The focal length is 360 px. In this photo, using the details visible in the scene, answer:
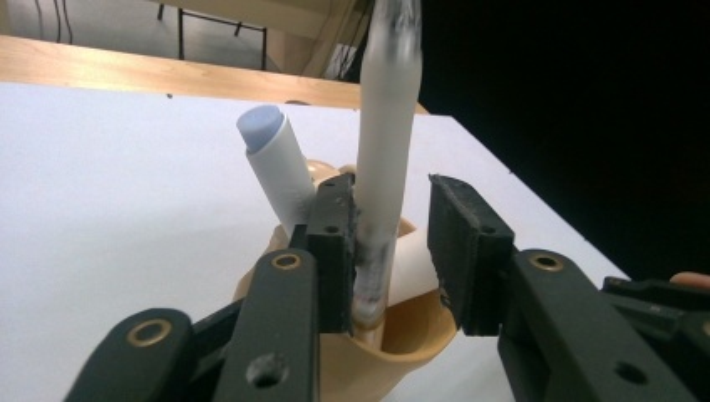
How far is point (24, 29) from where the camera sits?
1202 millimetres

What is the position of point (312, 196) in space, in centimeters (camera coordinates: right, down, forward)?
(-1.0, -0.1, 8.6)

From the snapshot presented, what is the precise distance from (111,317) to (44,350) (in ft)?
0.078

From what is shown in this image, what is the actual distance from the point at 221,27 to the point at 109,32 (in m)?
0.657

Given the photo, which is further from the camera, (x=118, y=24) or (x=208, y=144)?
(x=118, y=24)

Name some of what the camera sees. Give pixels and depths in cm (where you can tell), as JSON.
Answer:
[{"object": "cup", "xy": [402, 344], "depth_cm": 16.0}, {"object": "stubby white tube", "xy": [278, 173], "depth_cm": 8.6}, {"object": "white pen", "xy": [382, 159]}]

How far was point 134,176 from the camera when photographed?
22.0 cm

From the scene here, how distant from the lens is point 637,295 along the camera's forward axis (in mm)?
183

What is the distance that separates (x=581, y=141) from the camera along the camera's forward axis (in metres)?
1.016

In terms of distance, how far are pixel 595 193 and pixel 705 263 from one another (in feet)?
0.911

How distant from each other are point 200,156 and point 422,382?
20.6 cm

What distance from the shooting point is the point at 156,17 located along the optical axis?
183.0 cm

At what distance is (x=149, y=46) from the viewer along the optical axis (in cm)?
160.3

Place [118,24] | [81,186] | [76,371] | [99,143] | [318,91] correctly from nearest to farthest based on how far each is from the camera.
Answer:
1. [76,371]
2. [81,186]
3. [99,143]
4. [318,91]
5. [118,24]

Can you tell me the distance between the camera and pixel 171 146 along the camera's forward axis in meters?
0.252

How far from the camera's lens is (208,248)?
20.5cm

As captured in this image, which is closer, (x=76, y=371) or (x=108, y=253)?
(x=76, y=371)

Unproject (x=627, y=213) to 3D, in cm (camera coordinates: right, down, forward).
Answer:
(72.0, 3.3, 95.4)
